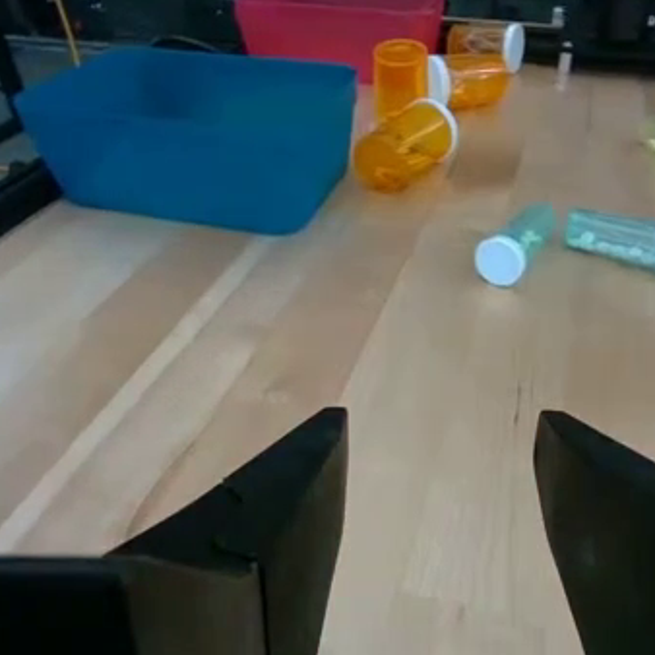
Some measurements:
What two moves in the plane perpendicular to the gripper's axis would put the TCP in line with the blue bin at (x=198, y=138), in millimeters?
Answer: 115 mm left and 38 mm up
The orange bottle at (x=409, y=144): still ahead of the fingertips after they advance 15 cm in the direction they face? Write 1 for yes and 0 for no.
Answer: 1
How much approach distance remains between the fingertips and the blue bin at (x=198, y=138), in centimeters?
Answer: roughly 26.3 cm
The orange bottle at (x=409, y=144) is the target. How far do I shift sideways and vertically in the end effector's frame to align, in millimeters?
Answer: 4 mm right and 30 mm up
